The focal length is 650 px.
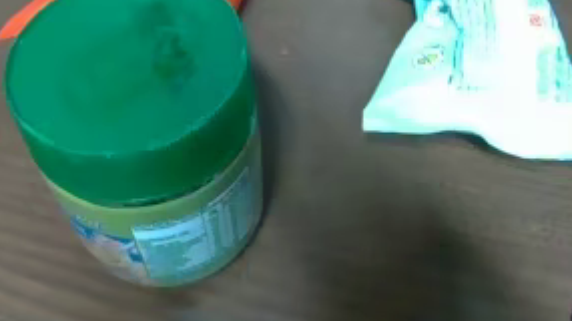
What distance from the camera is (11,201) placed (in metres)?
0.240

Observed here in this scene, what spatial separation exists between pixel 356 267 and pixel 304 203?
30mm

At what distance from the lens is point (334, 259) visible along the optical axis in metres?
0.227

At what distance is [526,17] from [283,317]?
13.3 centimetres

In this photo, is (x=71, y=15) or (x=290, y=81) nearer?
(x=71, y=15)

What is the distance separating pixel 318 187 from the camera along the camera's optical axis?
242mm

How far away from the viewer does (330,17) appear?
290 mm

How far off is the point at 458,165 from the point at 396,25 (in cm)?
7.5

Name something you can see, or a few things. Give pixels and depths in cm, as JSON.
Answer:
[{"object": "light blue packet", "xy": [488, 35], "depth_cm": 22.7}, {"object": "green-lidded jar", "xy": [137, 125], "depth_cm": 15.8}]

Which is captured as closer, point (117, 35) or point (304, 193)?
point (117, 35)

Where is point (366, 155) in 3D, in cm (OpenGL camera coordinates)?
(3.0, 0.2, -25.0)

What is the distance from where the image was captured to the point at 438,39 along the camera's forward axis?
23.5 centimetres

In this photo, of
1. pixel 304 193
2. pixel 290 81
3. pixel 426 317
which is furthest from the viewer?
pixel 290 81

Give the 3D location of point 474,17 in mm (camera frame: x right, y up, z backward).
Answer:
(66, 51, -230)

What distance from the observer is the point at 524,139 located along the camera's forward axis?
0.751 feet

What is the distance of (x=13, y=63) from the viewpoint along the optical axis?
16.7cm

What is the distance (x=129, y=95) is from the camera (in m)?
0.162

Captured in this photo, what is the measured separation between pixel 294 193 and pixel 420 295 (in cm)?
5.6
